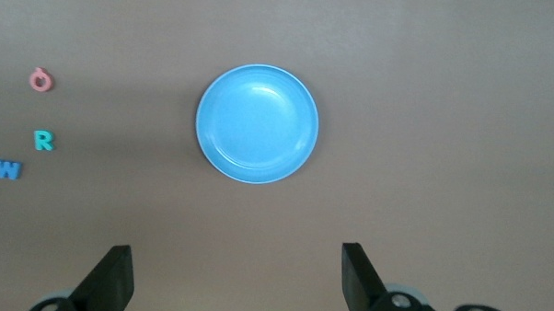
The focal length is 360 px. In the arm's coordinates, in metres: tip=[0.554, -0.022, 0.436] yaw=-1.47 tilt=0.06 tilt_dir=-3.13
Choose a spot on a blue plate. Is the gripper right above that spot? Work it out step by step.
Blue plate: at (256, 117)
Going straight down, the gripper lands at: (253, 110)
Error right in the image ≈ 0.004 m
Error up in the image ≈ -0.011 m
Image right, in the arm's axes = (cos(yaw), sin(yaw)) = (cos(-1.47), sin(-1.47)) = (0.101, -0.995)
Image up, in the arm's axes = (-sin(yaw), cos(yaw)) = (0.995, 0.101)
Move = error right × image right + error up × image up = 0.004 × (0.101, -0.995) + (-0.011) × (0.995, 0.101) = (-0.011, -0.005) m
New position = tip + move = (0.554, -0.022) + (-0.011, -0.005) = (0.543, -0.027) m
Distance to move = √((-0.011)² + (-0.005)²) = 0.012 m
Lined up (within 0.02 m)? 0.012 < 0.02, so yes
